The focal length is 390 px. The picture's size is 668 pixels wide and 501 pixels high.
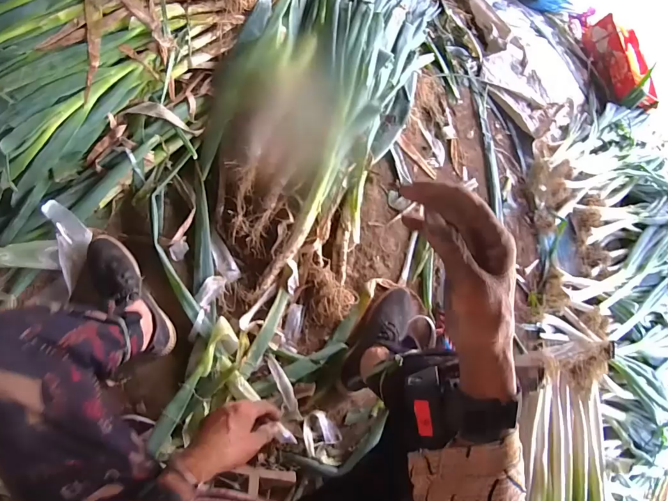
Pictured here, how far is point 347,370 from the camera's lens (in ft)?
2.541

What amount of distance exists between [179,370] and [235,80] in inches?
23.59

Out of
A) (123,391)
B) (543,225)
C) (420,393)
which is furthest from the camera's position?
(543,225)

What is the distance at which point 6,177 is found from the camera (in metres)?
0.514

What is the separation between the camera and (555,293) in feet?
3.397

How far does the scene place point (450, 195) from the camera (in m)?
0.262

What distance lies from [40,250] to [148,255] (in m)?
0.222

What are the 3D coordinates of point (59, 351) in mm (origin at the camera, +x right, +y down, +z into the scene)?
(-253, 102, 297)

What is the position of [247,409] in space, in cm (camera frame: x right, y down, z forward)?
(-8.9, 18.0, 40.8)

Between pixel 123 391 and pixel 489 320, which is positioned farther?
pixel 123 391

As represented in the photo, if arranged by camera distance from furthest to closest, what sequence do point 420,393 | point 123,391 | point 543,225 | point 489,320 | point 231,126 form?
point 543,225, point 231,126, point 123,391, point 420,393, point 489,320

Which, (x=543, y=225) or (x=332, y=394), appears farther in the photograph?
(x=543, y=225)

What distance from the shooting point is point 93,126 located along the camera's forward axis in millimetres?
602

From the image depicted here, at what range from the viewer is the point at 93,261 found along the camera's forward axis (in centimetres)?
61.3

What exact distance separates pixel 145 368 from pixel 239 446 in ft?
1.237

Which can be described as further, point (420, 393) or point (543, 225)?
point (543, 225)

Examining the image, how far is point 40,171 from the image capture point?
0.575m

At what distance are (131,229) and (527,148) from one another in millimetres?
1160

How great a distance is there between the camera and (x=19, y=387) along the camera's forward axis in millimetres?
227

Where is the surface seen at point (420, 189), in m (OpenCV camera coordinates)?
(0.061, -0.041, 0.267)

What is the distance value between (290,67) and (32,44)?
20.89 inches

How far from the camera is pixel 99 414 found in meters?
0.314

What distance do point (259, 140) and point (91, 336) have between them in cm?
51.2
